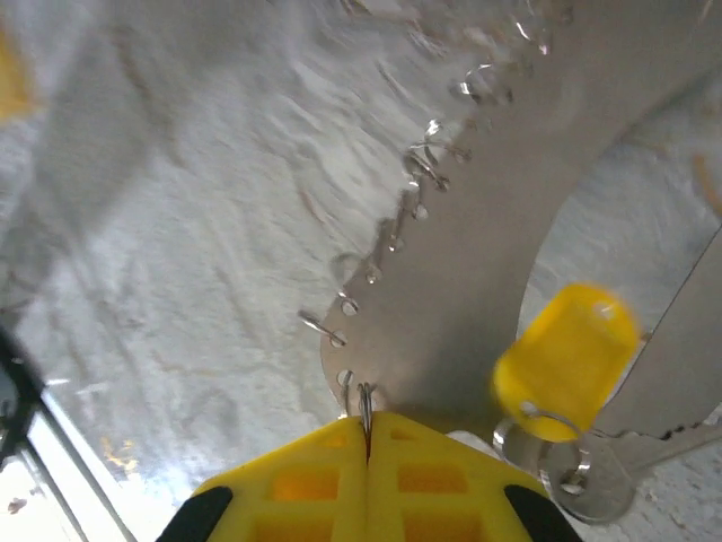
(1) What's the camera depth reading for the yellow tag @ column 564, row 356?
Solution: Somewhere near 11.8 cm.
